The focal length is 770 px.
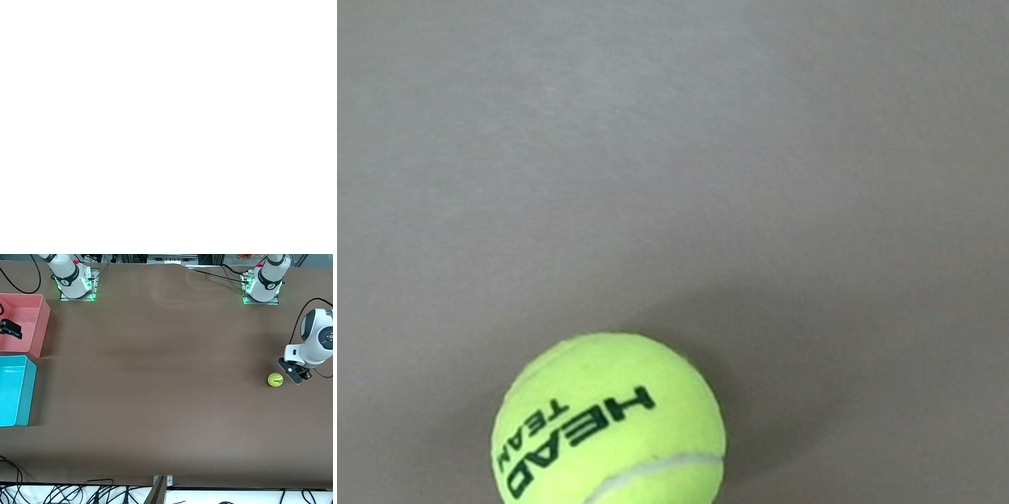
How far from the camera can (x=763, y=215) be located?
0.761 ft

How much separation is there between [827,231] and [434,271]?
121mm

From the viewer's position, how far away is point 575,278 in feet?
0.77

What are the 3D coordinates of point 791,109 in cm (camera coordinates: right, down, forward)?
(3.3, -4.0, 22.7)

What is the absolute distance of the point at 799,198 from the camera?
0.760 ft

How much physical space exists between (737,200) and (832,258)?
3.4cm

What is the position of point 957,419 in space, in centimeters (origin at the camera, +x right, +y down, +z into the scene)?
(9.0, 5.4, 24.6)

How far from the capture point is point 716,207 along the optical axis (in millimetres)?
231

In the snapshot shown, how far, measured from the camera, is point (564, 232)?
23.3 centimetres

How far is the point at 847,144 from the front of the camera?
0.753ft

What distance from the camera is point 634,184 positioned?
0.755 feet

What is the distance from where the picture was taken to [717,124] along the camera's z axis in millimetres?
228

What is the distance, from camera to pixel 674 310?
237 millimetres

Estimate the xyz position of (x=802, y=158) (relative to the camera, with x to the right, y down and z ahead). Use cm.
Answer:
(3.7, -2.7, 23.0)
